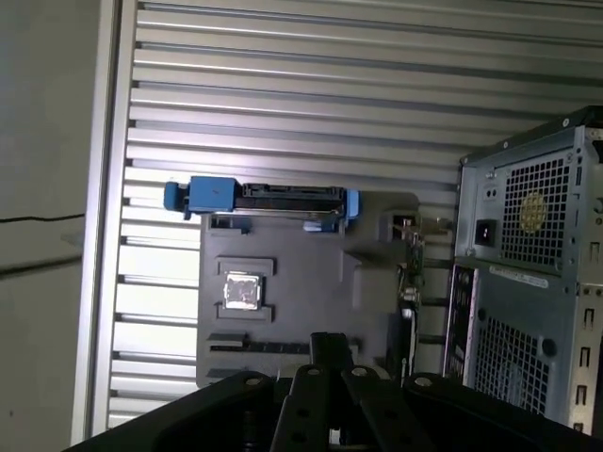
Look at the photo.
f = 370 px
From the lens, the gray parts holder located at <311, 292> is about 14.6 inches away.
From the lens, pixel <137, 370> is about 14.9 inches away.
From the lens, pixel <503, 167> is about 12.7 inches away.
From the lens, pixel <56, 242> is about 45.9 inches away.
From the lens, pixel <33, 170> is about 46.3 inches away.
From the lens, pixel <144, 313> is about 14.9 inches away.
